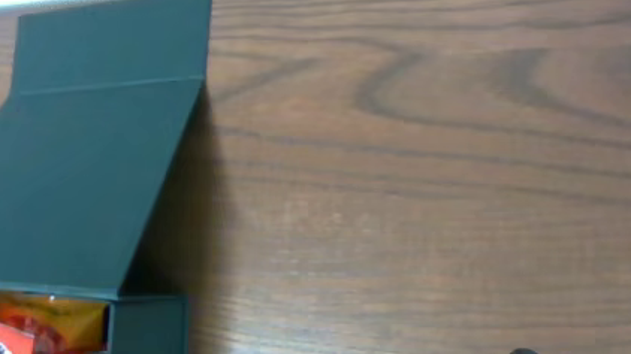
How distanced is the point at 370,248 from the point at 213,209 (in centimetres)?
12.0

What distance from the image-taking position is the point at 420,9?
0.341 m

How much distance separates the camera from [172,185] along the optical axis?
37.1 centimetres

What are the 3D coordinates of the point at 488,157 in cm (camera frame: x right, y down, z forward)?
(10.8, -1.2, 30.9)

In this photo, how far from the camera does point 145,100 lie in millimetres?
379

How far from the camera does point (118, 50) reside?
0.409m

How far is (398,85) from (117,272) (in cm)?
21.7

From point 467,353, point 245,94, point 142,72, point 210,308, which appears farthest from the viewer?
point 142,72

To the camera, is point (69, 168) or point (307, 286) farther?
point (69, 168)

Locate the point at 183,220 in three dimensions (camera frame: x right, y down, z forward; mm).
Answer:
(-100, 33, 363)

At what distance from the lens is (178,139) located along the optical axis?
0.342m

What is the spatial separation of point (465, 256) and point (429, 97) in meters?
0.106

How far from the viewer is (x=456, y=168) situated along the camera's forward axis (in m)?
0.313

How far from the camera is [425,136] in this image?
12.71 inches

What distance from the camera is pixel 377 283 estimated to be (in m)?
0.313

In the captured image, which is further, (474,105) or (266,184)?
(266,184)

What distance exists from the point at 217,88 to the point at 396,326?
218mm

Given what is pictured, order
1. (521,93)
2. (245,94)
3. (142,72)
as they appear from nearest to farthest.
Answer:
(521,93) → (245,94) → (142,72)

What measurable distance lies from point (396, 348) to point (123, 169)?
221 millimetres

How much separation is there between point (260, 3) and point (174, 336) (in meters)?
0.255

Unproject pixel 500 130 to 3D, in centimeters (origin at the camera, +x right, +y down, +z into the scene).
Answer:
(11.6, -2.9, 31.0)

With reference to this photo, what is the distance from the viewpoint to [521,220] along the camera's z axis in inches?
11.67

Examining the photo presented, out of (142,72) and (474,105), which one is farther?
(142,72)
